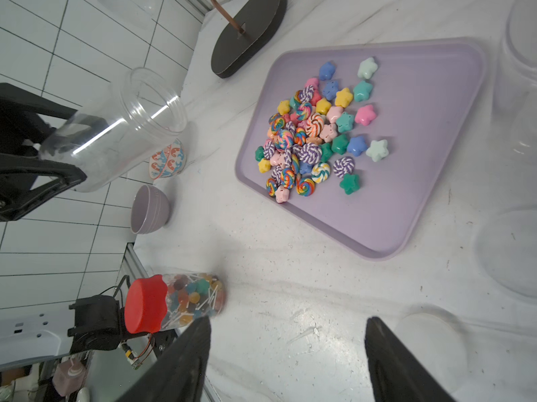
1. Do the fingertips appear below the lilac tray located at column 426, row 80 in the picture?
Yes
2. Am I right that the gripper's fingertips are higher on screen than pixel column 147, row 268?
No
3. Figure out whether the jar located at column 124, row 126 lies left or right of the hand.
Left
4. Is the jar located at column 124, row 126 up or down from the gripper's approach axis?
Up
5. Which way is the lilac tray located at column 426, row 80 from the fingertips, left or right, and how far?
14.8 cm right
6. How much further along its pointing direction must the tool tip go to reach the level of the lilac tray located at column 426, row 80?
20.9 cm
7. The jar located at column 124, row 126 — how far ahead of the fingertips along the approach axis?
11.2 cm
